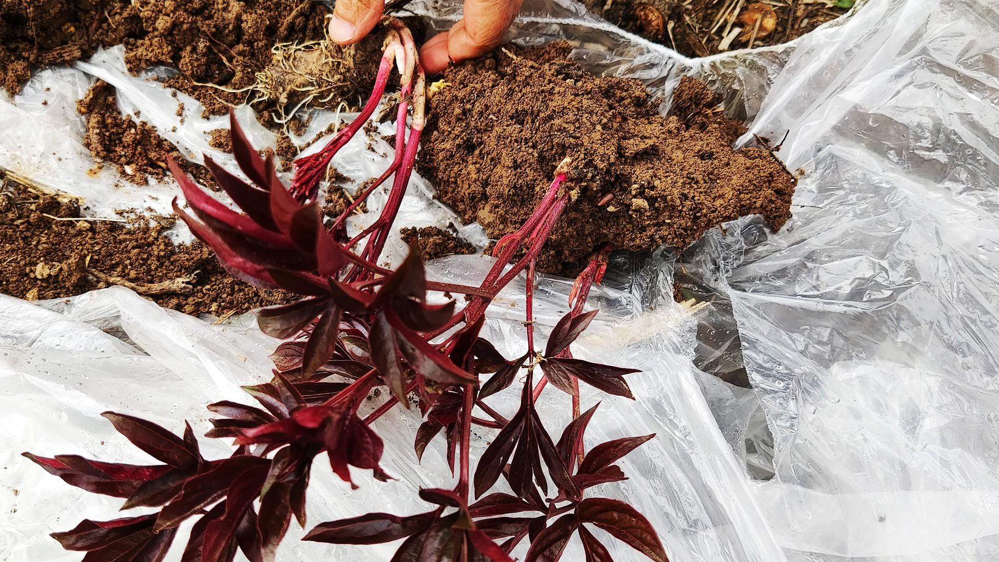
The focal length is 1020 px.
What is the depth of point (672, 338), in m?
0.636
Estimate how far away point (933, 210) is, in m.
0.651
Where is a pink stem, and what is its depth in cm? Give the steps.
Location: (342, 137)
Edges: (294, 196), (391, 55)
Apparent span = √((391 − 294)² + (196 − 55)²) = 171 px
Actual span ≈ 9.4 cm
Depth = focal length × actual span ÷ apparent span = 1020 × 9.4 ÷ 171 = 56.1 cm
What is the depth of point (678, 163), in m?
0.626
